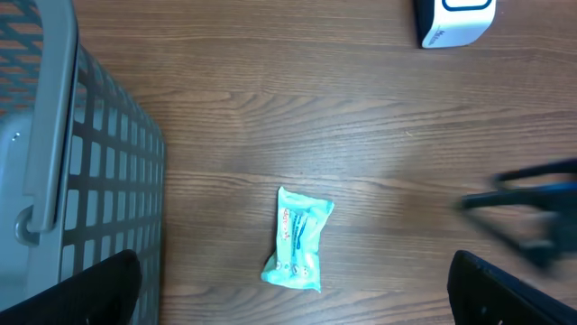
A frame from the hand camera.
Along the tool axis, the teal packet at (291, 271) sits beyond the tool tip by 21.4 cm.
